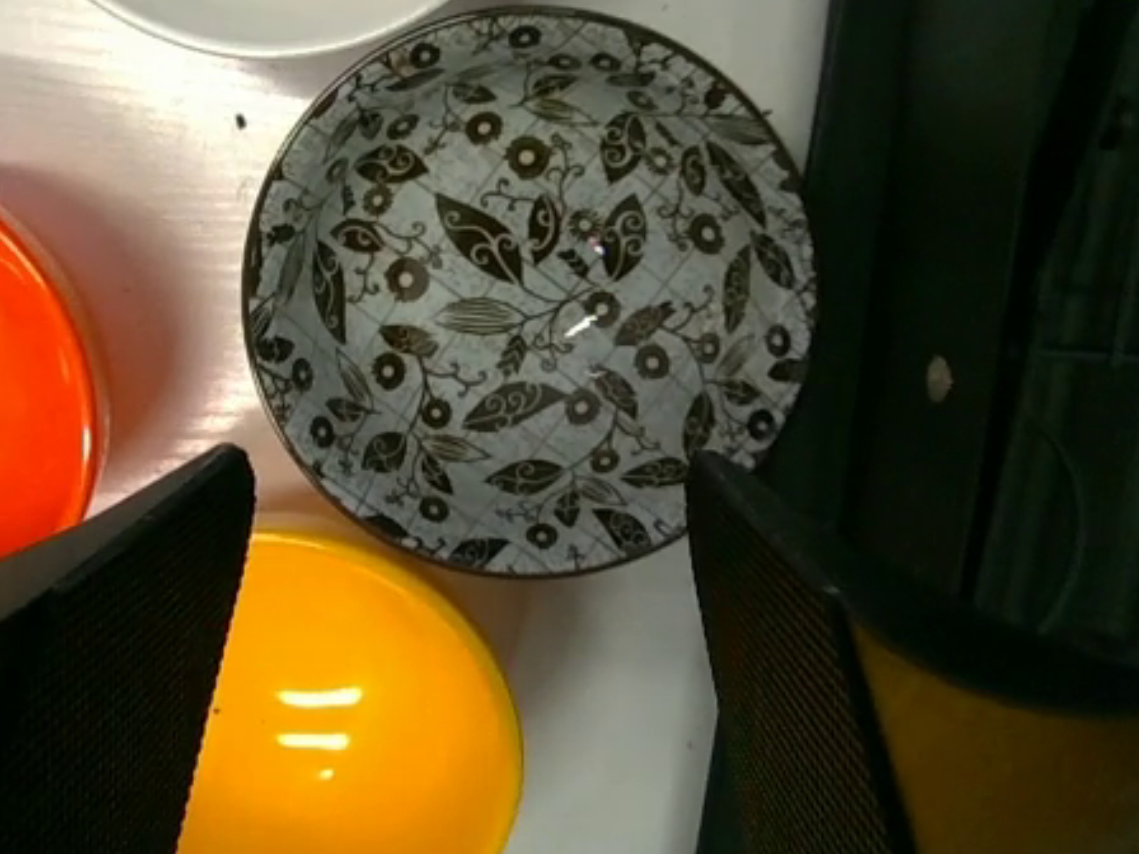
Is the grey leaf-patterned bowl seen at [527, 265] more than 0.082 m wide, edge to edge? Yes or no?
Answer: Yes.
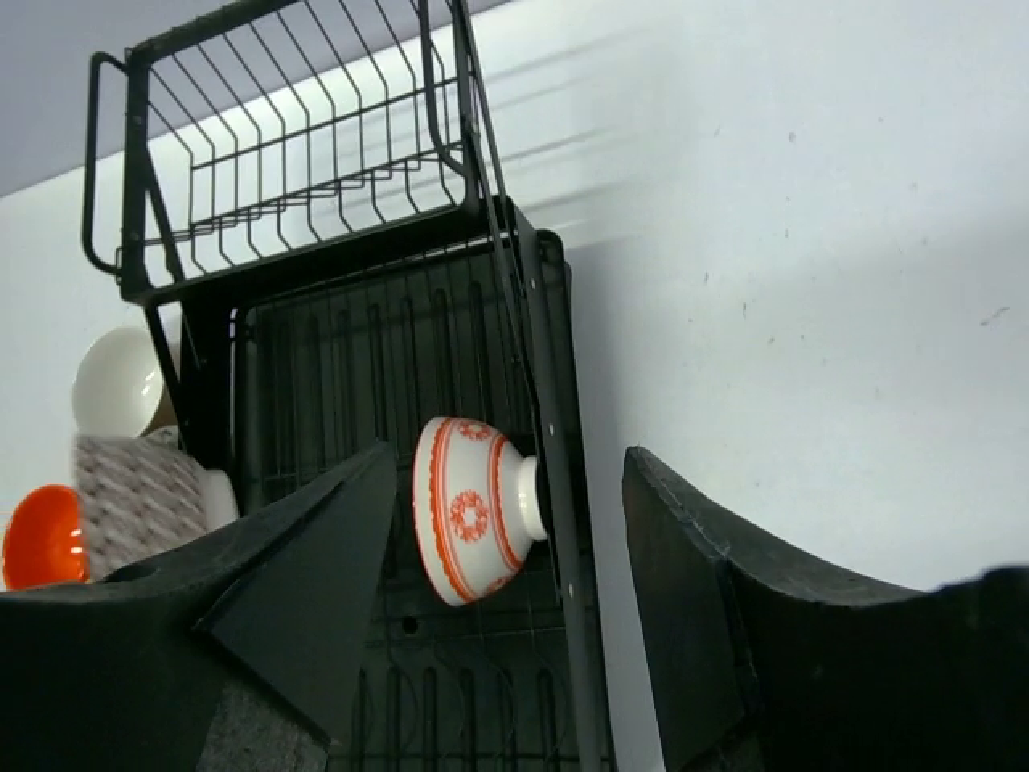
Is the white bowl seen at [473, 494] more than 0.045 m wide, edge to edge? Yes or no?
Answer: Yes.
